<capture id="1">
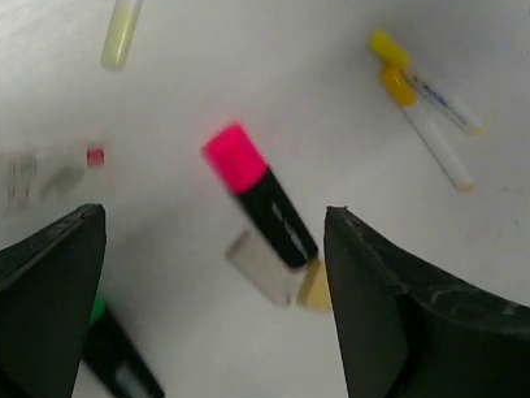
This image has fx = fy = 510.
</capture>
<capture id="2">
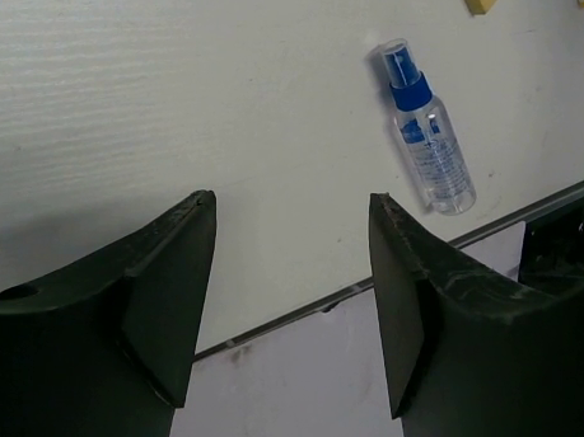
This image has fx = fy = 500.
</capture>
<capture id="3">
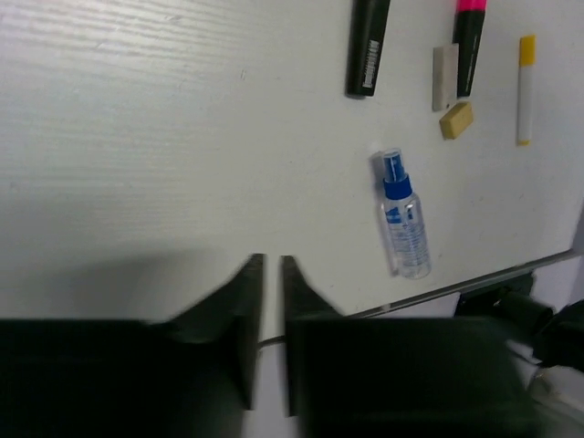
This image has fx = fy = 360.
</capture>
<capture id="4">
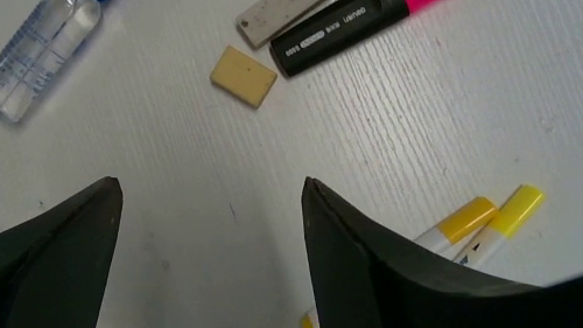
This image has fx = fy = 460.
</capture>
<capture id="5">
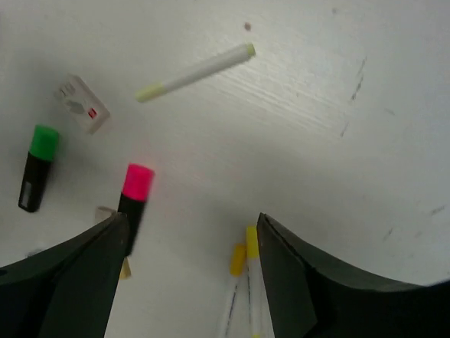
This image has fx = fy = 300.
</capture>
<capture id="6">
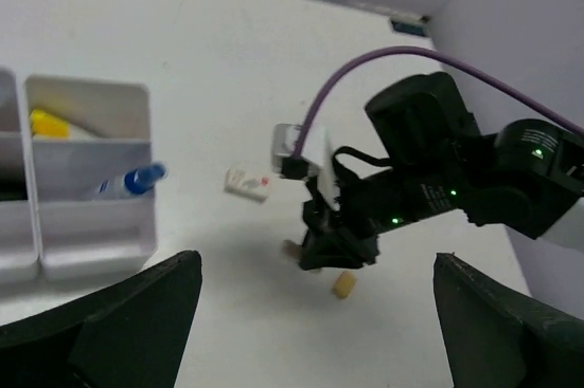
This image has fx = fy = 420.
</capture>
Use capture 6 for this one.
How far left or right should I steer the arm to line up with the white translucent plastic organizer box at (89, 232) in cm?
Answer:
left by 24.9
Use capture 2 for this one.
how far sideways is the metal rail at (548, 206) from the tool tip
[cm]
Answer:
right by 22.8
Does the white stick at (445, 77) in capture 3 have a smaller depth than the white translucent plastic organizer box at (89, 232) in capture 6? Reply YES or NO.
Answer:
YES.
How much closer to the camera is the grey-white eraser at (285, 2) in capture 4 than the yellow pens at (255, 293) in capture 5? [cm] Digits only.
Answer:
6.0
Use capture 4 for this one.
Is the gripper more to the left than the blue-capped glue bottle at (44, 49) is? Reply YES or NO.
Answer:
NO.
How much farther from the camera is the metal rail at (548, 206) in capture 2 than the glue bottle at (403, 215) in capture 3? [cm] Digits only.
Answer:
15.0
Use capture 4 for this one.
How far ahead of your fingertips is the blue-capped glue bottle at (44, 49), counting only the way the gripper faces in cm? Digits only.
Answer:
12.2
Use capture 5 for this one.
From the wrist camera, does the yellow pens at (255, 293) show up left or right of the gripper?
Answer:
right
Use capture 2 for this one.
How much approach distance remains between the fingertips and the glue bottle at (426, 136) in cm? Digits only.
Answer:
12.4
